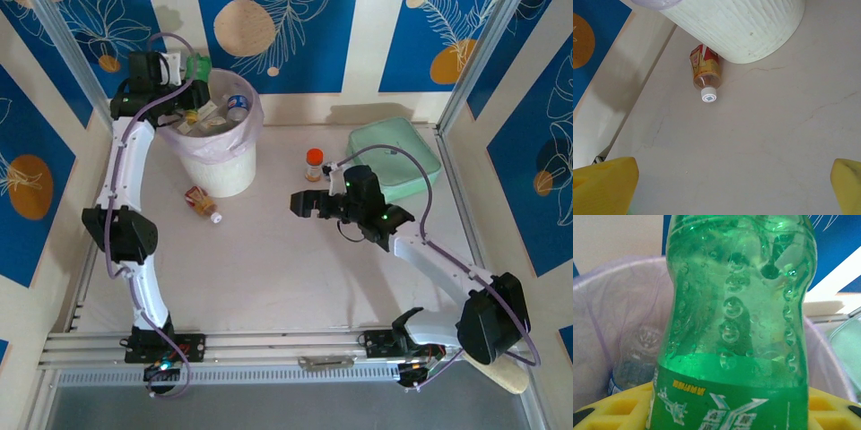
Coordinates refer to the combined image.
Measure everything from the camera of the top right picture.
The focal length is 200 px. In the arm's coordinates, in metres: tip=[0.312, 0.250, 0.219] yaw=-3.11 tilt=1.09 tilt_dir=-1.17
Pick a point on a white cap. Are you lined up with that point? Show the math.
White cap: pixel (709, 94)
Spot straight below the gripper: (827, 190)
Gap right in the image ≈ -0.174 m
Gap up in the image ≈ 0.176 m
Image right, in the arm's axes = (cos(yaw), sin(yaw)) = (cos(-3.11), sin(-3.11)) = (-1.000, -0.032)
Image up, in the arm's axes = (-sin(yaw), cos(yaw)) = (0.032, -1.000)
Move = gap right × image right + gap up × image up = -0.174 × (-1.000, -0.032) + 0.176 × (0.032, -1.000) = (0.180, -0.170) m
New position = tip + move = (0.312, 0.250) + (0.180, -0.170) = (0.492, 0.080) m
Distance to move = √(0.180² + (-0.170)²) = 0.248 m
Lined up (within 0.02 m)? 0.248 ≥ 0.02, so no
